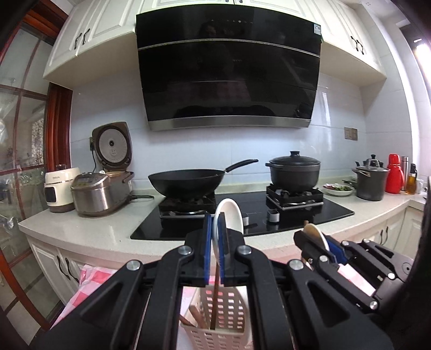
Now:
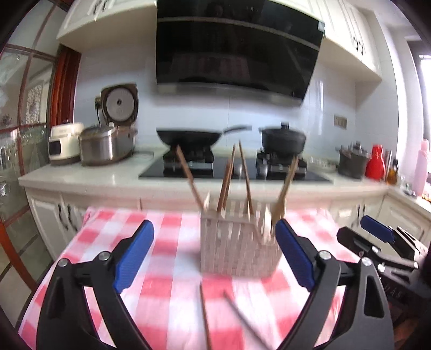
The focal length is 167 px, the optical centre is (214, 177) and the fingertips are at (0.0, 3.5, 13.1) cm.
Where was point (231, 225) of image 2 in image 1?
[222, 335]
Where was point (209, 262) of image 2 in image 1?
out of view
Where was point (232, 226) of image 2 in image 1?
[223, 335]
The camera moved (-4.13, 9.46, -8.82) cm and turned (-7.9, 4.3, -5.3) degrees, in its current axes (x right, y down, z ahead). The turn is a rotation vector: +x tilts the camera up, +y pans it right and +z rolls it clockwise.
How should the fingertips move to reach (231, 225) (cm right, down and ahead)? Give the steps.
In image 1: (222, 335)
Lens distortion: too large to triangulate
Depth ≈ 23.9 cm
Right of the camera ≈ 2.5 cm
Down from the camera ≈ 7.1 cm
Offset = (right, down, depth) - fingertips = (2.5, 7.1, 23.9) - (0.0, 3.5, 13.1) = (2.5, 3.6, 10.8) cm
If I closed now, would that point be between the fingertips? no
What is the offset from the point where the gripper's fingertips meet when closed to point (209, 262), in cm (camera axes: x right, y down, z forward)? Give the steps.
In image 1: out of view, so can't triangulate
Depth ≈ 27.2 cm
Right of the camera ≈ -1.0 cm
Down from the camera ≈ 15.3 cm
Offset = (right, down, depth) - fingertips = (-1.0, 15.3, 27.2) - (0.0, 3.5, 13.1) = (-1.0, 11.8, 14.1) cm
If I closed now, would that point be between the fingertips? no
